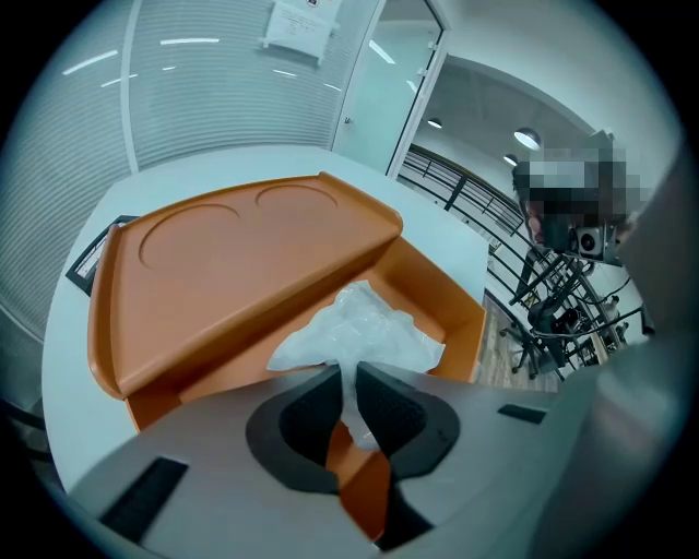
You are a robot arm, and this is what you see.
Measured in 3D, the distance from the spot at [237, 261] to the spot at [468, 353] is 190 mm.
In this image, the depth of the spot at [449, 149] is roughly 1376 mm.
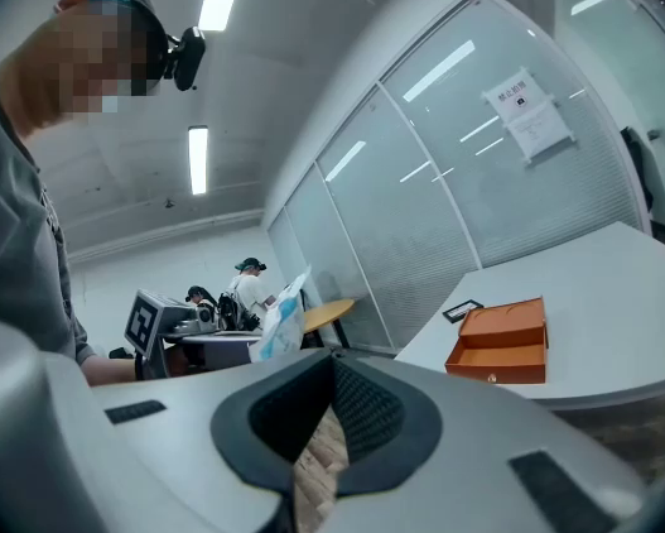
Measured in 3D, the distance from the spot at [340, 297] to the spot at [246, 149] is 2928 mm.
In this image, the depth of the spot at [340, 297] is roughly 2513 mm.
